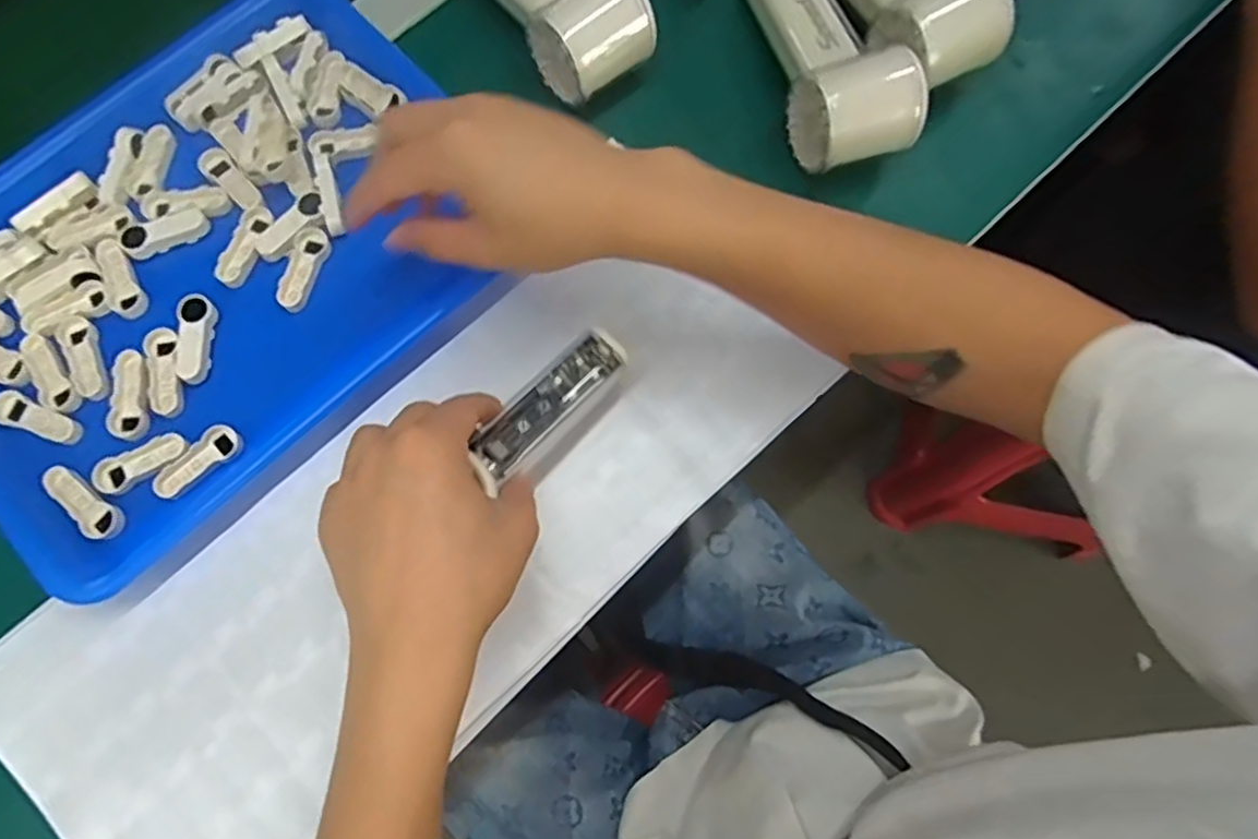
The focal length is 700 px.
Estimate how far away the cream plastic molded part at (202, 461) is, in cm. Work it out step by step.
Endpoints: (153, 493), (238, 433)
Physical size ≈ 5.6 cm
Apparent size = √((238 - 153)² + (493 - 433)²) = 104 px
Depth = focal length × physical size / apparent size = 700 × 5.6 / 104 = 37.7 cm
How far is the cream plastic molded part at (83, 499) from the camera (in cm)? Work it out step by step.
Endpoints: (42, 473), (116, 535)
Physical size ≈ 5.2 cm
Apparent size = √((116 - 42)² + (535 - 473)²) = 97 px
Depth = focal length × physical size / apparent size = 700 × 5.2 / 97 = 37.5 cm
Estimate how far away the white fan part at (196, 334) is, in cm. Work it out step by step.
Endpoints: (199, 294), (193, 385)
Physical size ≈ 5.2 cm
Apparent size = √((199 - 193)² + (385 - 294)²) = 91 px
Depth = focal length × physical size / apparent size = 700 × 5.2 / 91 = 40.0 cm
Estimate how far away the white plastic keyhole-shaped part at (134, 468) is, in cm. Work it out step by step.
Endpoints: (95, 488), (187, 441)
Physical size ≈ 5.6 cm
Apparent size = √((187 - 95)² + (488 - 441)²) = 103 px
Depth = focal length × physical size / apparent size = 700 × 5.6 / 103 = 38.1 cm
